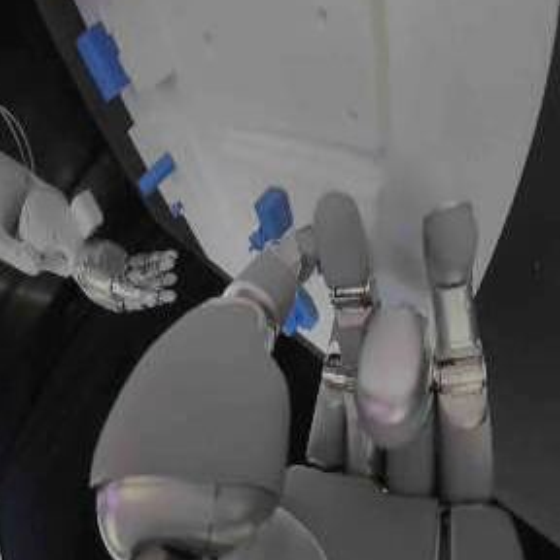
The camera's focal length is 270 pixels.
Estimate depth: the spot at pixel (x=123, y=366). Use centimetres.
91 centimetres
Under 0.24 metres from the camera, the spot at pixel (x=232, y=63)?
yes
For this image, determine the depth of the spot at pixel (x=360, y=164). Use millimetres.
109 millimetres
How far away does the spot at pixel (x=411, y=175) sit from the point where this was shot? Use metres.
0.10 metres
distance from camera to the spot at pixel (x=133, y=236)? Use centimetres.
124 centimetres
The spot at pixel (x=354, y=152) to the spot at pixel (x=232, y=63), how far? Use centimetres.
7 centimetres
